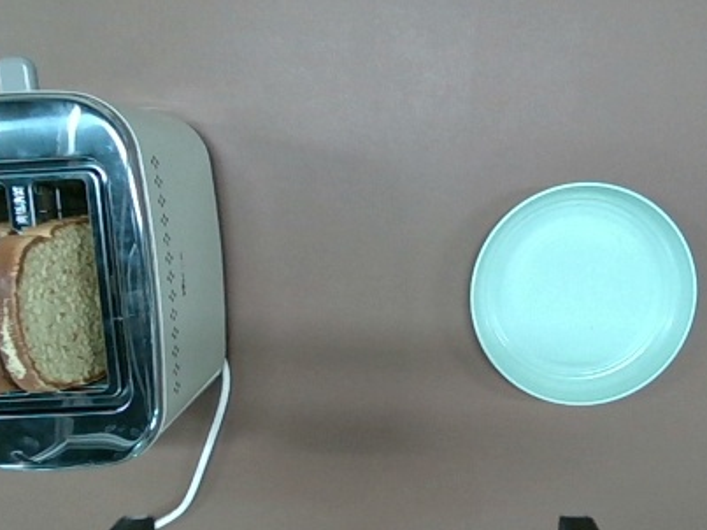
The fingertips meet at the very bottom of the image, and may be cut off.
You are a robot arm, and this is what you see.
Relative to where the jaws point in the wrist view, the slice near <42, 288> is 3 centimetres up.
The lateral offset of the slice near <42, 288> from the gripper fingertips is 21 centimetres left.
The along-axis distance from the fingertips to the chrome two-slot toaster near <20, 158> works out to 27 centimetres.
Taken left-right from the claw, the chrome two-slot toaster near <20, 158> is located 23 centimetres left.
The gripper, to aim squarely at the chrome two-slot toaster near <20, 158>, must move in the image up.
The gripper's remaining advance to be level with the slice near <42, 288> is 25 centimetres.
